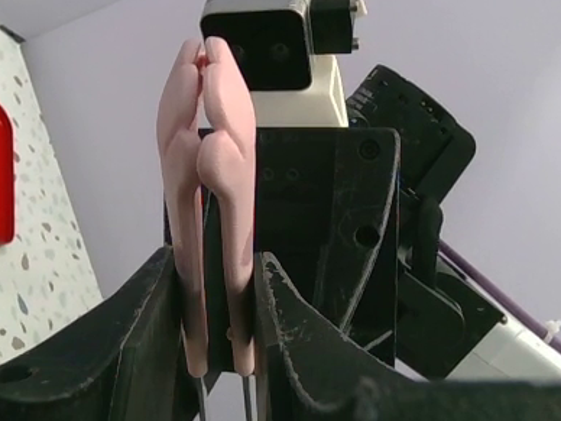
Tell me the distance from the camera to the point at <298, 161>. Give it in cm. Number only.
22.3

checking depth order, the point at <71, 172> or the point at <0, 261> nearer the camera?
point at <0, 261>

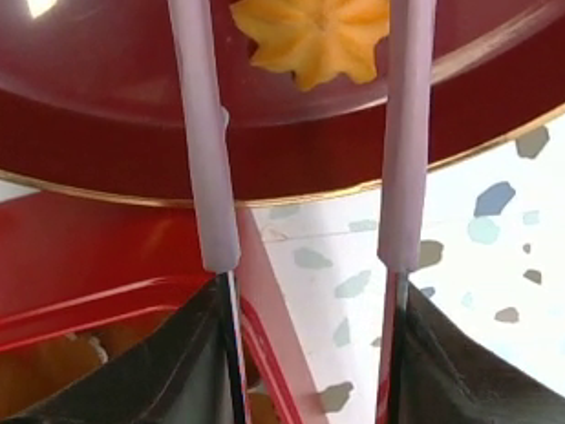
Tell me the distance from the camera to the point at <218, 401>. Give it in cm. Number only.
11.2

checking depth order, the point at <66, 251> or the point at <467, 392> nearer the camera?
point at <467, 392>

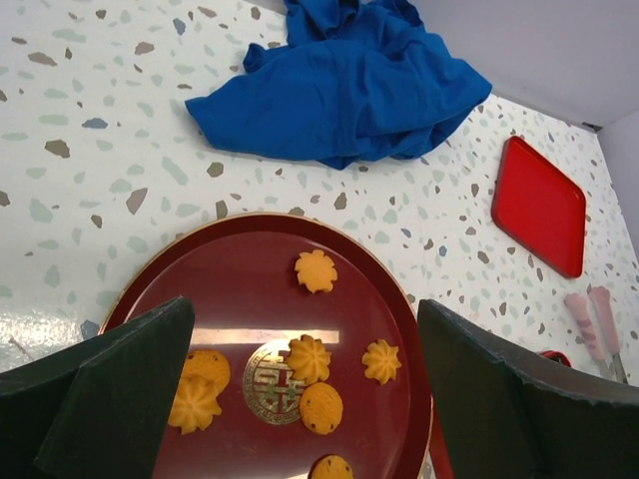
Tell me the distance from the camera to the point at <319, 100>. Give it in cm. Number only.
41.5

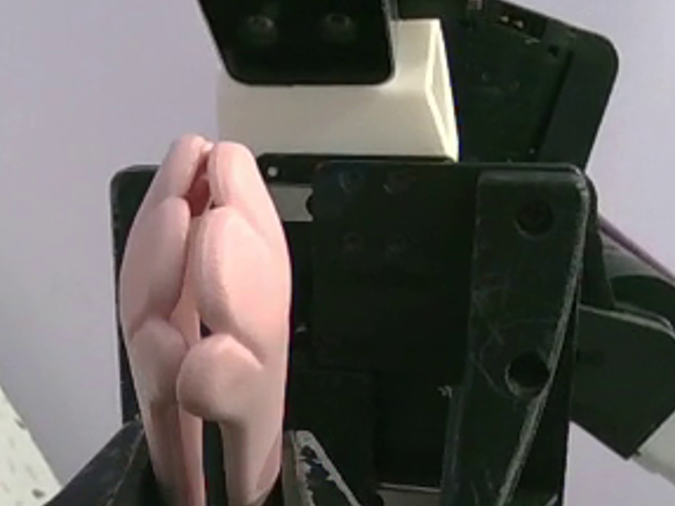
Tell me the distance from the camera to the point at <83, 290>. Give it in cm. Number only.
77.2

